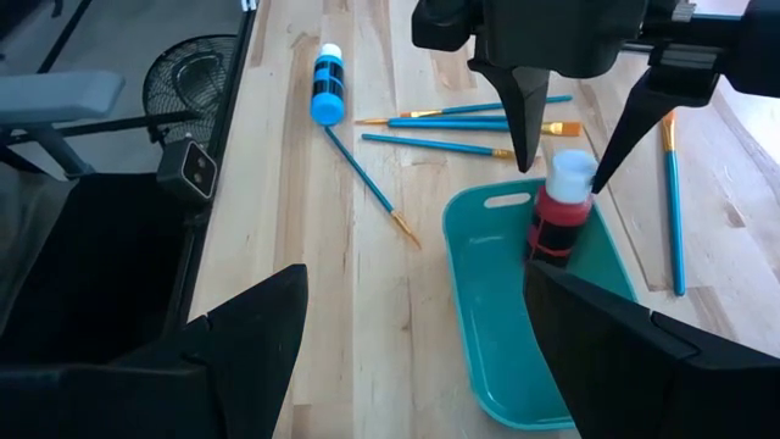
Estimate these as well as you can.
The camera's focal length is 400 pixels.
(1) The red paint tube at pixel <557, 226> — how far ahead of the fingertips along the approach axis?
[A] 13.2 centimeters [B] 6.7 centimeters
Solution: A
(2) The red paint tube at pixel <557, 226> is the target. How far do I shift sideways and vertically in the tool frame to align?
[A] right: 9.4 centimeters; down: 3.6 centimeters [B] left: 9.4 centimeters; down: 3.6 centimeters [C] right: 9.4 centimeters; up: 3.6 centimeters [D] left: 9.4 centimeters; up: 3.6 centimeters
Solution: A
